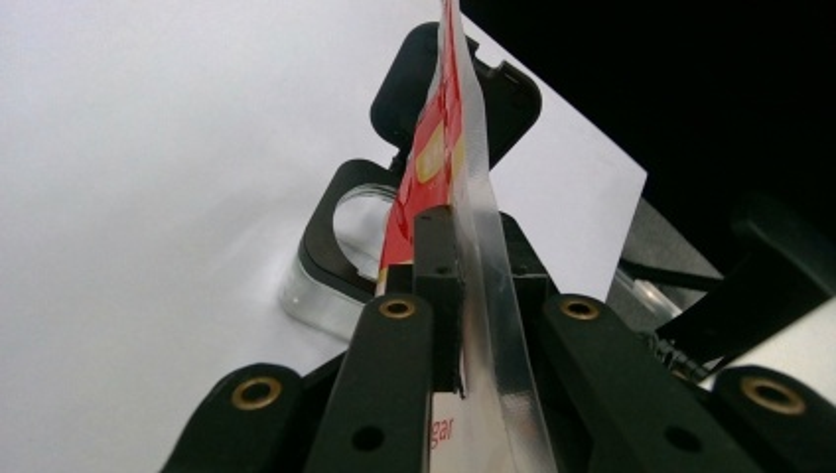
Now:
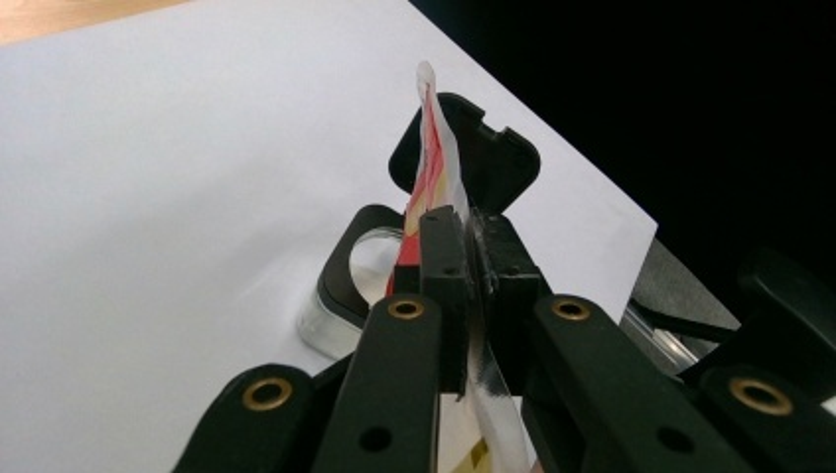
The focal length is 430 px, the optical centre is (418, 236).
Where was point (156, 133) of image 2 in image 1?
[100, 89]
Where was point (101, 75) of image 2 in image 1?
[23, 21]
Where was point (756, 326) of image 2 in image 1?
[745, 271]
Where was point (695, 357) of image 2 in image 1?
[674, 306]
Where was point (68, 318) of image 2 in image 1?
[12, 304]
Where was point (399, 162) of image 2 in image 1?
[381, 111]
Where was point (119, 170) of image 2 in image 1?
[59, 133]
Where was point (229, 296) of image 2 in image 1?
[201, 269]
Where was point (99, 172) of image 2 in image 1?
[34, 135]
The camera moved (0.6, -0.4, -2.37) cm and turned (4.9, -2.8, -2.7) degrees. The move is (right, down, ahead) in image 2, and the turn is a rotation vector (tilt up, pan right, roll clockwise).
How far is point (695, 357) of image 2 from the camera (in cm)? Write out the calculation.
In image 1: (674, 306)
Lens distortion: small
Without the rotation = (674, 306) rotated by (-4.9, 2.8, 2.7) degrees = (704, 360)
Shift in x = 704 - 695 = 9 px, too small to triangulate
Depth ≈ 140.6 cm
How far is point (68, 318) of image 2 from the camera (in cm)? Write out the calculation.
In image 1: (12, 304)
Lens distortion: small
Without the rotation = (12, 304) rotated by (-4.9, 2.8, 2.7) degrees = (41, 320)
Shift in x = 41 - 68 = -27 px
Pixels from centre = 41 - 418 = -377 px
Depth = (focal length * move right - pixels from centre * move ahead) / shift = (430 * 0.6 - (-377) * (-2.37)) / (-27) = (258 - 893.49) / (-27) = -635.49 / (-27) = 23.5 cm
